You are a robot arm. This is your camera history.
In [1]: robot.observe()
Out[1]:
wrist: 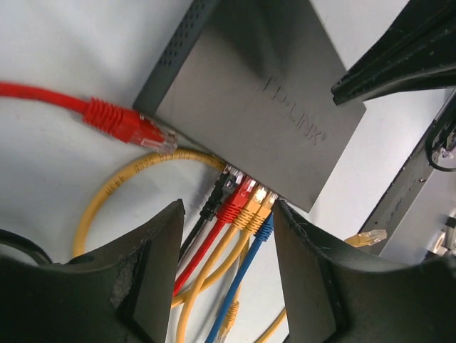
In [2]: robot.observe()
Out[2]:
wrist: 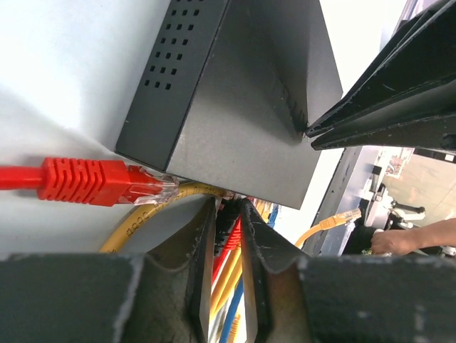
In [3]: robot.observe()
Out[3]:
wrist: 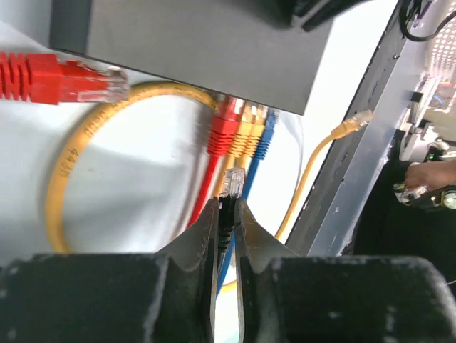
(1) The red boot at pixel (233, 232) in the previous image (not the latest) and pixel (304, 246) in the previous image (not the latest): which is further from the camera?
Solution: pixel (304, 246) in the previous image (not the latest)
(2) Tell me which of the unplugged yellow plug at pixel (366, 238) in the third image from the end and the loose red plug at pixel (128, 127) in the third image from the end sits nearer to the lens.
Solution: the loose red plug
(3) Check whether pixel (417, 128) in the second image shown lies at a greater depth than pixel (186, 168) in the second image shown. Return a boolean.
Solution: true
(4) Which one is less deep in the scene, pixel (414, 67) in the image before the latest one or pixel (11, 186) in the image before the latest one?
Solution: pixel (11, 186) in the image before the latest one
